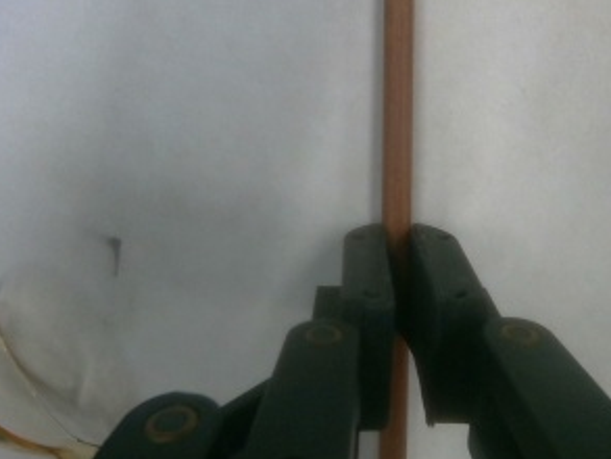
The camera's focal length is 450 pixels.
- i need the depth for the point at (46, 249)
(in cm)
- Somewhere near 11cm.
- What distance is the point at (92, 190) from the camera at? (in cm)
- Somewhere near 11cm.
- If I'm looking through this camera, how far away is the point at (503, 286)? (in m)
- It's 0.11m away.
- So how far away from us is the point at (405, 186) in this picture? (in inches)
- 4in from the camera.
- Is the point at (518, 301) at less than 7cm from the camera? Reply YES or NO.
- NO
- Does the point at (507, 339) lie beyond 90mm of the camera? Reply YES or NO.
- NO
